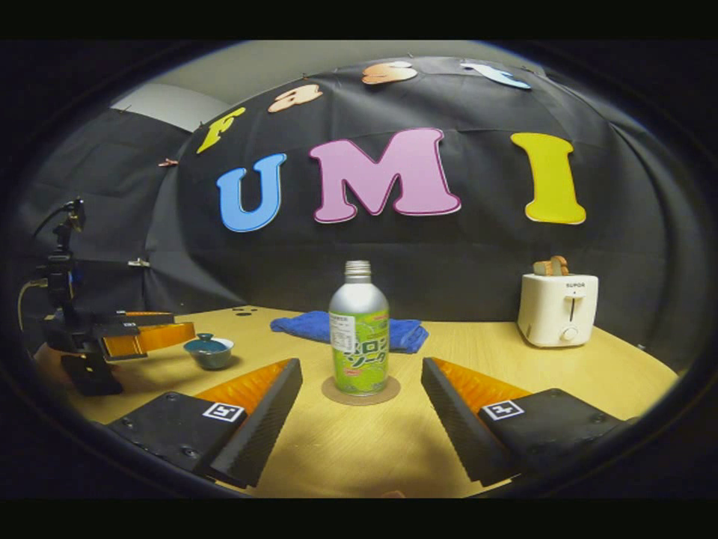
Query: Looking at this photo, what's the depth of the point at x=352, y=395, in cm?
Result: About 25.2 centimeters
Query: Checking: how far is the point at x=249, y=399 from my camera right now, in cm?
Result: About 8.8 centimeters
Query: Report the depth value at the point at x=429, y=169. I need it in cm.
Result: About 50.6 centimeters
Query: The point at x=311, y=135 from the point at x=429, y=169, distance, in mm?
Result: About 343 millimeters
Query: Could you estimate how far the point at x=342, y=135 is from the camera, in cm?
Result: About 54.2 centimeters
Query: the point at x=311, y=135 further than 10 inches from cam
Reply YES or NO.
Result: YES
